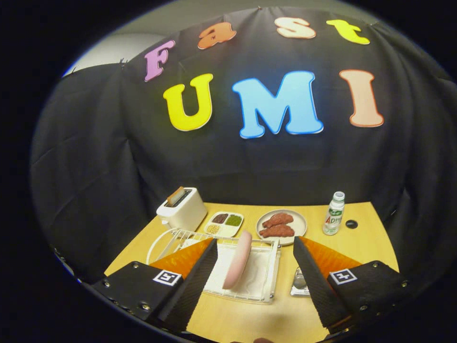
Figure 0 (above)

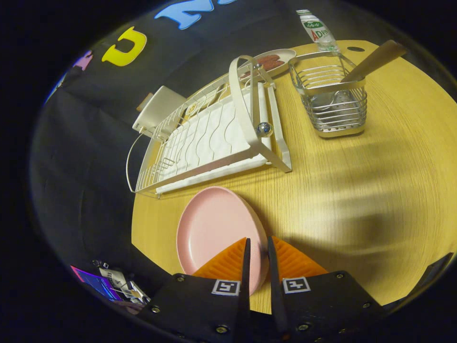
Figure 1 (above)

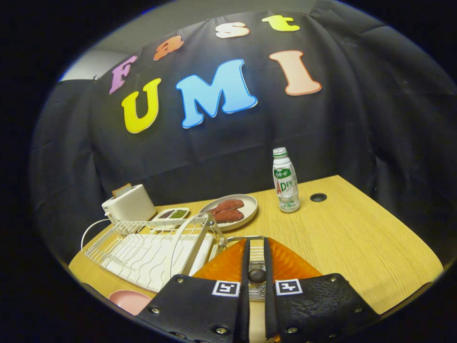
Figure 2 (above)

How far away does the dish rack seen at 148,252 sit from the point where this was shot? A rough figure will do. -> about 0.35 metres
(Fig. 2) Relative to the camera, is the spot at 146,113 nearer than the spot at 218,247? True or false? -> false
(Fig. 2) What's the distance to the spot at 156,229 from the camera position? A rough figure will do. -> about 0.48 metres
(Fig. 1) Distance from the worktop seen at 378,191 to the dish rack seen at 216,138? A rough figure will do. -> about 0.31 metres
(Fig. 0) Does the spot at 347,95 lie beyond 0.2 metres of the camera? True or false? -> true
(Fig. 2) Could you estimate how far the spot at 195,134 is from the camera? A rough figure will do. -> about 0.66 metres
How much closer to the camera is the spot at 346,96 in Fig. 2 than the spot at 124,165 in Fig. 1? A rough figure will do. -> 0.45 metres
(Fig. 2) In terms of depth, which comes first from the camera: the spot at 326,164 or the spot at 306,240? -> the spot at 306,240
